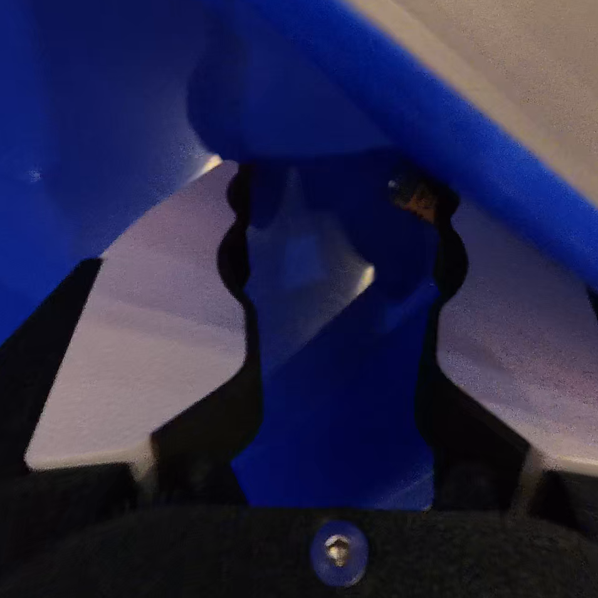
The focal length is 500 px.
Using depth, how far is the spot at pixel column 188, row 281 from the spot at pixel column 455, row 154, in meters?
0.057
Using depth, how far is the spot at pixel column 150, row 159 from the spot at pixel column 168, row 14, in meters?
0.042
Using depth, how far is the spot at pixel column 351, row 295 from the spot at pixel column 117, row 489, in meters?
0.118
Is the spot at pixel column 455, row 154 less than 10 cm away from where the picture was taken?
yep
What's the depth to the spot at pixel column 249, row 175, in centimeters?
13.2
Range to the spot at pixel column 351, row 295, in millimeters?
176
